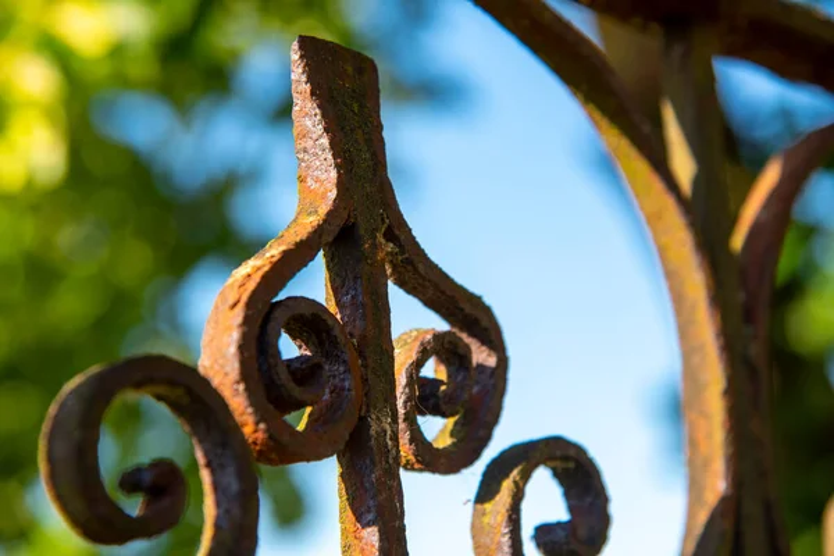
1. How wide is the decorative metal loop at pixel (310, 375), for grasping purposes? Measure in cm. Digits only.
3.7
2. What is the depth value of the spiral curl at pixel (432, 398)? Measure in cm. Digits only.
64.8
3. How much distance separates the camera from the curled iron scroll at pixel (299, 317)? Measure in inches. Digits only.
22.4
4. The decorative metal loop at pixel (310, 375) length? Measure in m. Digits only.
0.057
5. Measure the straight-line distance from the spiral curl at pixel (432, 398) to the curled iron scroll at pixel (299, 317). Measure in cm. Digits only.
9.7
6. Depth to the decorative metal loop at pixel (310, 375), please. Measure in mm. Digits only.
576
